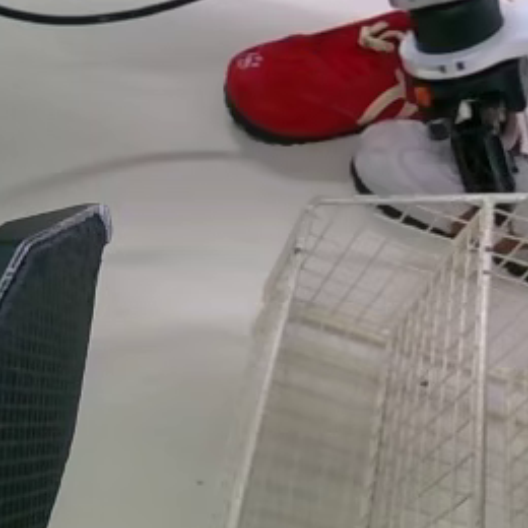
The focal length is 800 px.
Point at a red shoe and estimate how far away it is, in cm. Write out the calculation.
Location: (323, 84)
Edge pixels: (312, 35), (336, 136)
Size in pixels = √((336 - 312)² + (136 - 35)²) = 104 px
Physical size ≈ 5.9 cm
Distance from the camera = focal length · physical size / size in pixels = 800 · 5.9 / 104 = 45.4 cm
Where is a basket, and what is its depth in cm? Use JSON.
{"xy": [405, 372], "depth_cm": 37.3}
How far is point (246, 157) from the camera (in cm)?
44.3
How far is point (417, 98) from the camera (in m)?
0.446
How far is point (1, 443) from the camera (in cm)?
6.8
